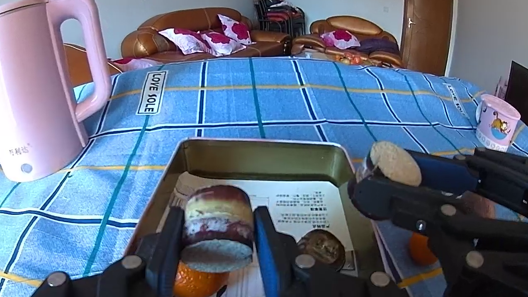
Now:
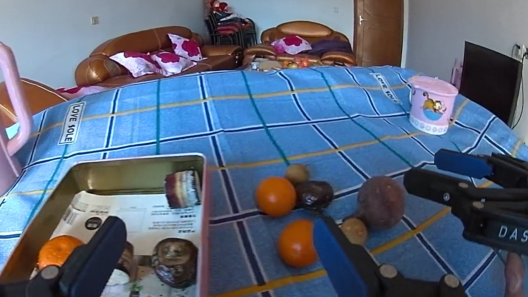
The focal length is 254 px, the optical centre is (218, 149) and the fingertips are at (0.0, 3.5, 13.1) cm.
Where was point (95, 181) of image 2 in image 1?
[204, 161]
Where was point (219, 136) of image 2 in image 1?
[324, 126]
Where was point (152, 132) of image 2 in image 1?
[252, 112]
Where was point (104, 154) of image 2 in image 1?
[198, 131]
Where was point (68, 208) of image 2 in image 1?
[173, 191]
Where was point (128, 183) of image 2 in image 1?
[244, 167]
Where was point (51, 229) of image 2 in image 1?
[160, 216]
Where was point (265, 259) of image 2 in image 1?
[397, 257]
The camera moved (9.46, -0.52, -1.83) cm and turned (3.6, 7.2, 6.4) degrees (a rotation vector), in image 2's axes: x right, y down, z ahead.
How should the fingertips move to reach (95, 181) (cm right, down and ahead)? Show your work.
In image 1: (204, 161)
Lens distortion: too large to triangulate
Depth ≈ 25.8 cm
Right of the camera ≈ -13.6 cm
Down from the camera ≈ 3.5 cm
From the fingertips = (right, down, depth) - fingertips = (-13.6, 3.5, 25.8) - (0.0, 3.5, 13.1) = (-13.6, 0.0, 12.7) cm
Between the fingers? no
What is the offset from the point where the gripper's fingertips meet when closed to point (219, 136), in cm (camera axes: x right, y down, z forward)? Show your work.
In image 1: (324, 126)
Lens distortion: too large to triangulate
Depth ≈ 34.5 cm
Right of the camera = (x - centre x) * depth / focal length = (219 - 218) * 34.5 / 254 = 0.1 cm
Down from the camera = (y - centre y) * depth / focal length = (136 - 149) * 34.5 / 254 = -1.8 cm
From the fingertips = (right, down, depth) - fingertips = (0.1, -1.8, 34.5) - (0.0, 3.5, 13.1) = (0.1, -5.3, 21.4) cm
Between the fingers? no
